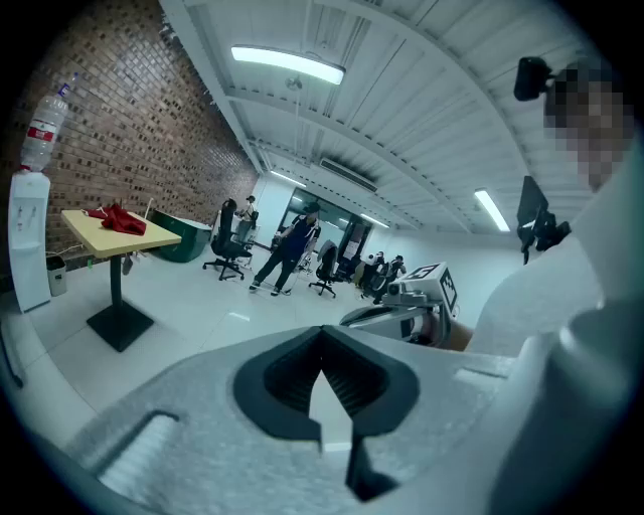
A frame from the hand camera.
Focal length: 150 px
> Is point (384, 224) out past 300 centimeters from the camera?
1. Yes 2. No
1
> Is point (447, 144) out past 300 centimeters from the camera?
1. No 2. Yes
1
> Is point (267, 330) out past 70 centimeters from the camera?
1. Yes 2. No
1
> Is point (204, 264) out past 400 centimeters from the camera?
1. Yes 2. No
2
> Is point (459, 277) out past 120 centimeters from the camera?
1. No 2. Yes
2
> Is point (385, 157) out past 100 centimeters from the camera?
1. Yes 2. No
1
